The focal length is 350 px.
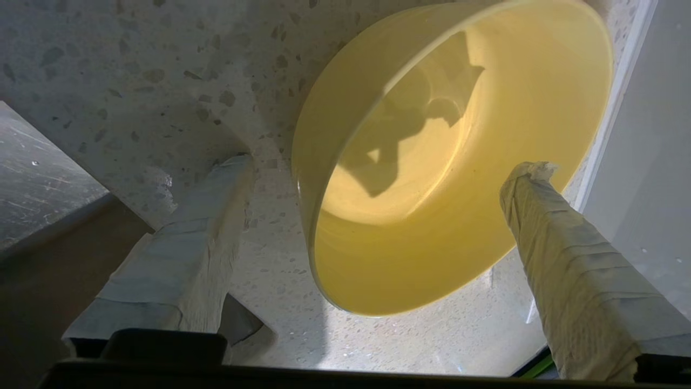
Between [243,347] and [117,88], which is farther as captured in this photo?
[243,347]

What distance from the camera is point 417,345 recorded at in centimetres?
31.3

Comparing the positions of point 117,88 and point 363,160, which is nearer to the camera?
point 117,88

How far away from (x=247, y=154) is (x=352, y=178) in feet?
0.147

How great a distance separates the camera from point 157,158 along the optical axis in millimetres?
110

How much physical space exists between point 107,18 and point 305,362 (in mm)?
220

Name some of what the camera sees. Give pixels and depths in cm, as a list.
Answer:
- counter (135,70): 9.3 cm

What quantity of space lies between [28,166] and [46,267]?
0.334 ft

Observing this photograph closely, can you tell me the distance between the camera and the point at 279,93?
11.6 cm

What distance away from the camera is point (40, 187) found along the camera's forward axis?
0.288m

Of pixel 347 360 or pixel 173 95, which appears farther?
pixel 347 360

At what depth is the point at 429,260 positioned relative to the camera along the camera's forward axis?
16.0cm

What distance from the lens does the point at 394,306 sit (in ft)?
0.464

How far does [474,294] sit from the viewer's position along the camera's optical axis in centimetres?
30.6

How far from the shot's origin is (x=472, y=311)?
326 mm

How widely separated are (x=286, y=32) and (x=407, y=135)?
65 mm

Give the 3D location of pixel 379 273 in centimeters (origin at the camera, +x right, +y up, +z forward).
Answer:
(1.4, -3.4, 15.0)

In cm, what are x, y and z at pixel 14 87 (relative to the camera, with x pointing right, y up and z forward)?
(-8.1, 2.6, 8.4)
